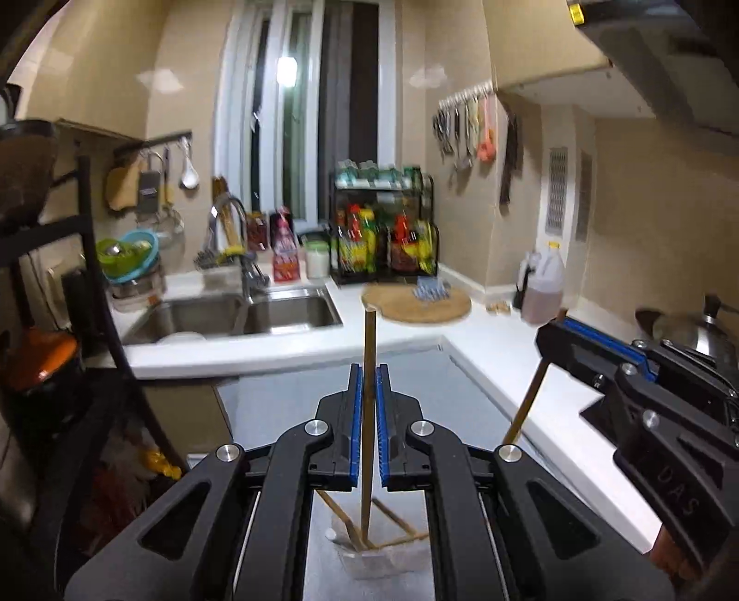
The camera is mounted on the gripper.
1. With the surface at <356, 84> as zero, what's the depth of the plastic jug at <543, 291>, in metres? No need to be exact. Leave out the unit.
-0.28
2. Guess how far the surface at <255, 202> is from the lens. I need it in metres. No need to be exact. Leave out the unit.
1.09
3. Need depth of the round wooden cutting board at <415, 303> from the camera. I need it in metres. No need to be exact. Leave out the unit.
0.85
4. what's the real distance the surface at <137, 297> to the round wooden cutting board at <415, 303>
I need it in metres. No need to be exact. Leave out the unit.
0.98
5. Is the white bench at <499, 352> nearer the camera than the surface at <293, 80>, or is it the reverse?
white bench at <499, 352>
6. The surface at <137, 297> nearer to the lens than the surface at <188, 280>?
yes
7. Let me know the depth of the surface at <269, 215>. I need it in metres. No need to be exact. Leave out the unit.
1.04
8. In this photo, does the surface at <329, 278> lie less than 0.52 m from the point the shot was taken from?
no
